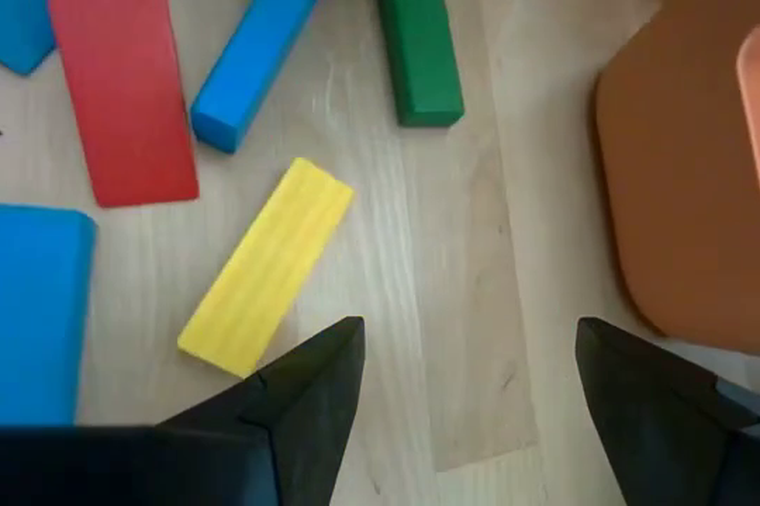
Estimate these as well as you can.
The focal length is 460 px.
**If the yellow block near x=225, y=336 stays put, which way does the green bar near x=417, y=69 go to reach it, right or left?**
left

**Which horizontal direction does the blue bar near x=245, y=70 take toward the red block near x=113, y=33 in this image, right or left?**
left

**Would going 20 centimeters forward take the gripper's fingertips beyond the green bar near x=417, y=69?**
yes

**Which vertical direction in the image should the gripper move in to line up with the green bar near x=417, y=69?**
up

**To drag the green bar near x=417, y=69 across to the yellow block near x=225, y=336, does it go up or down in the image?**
down

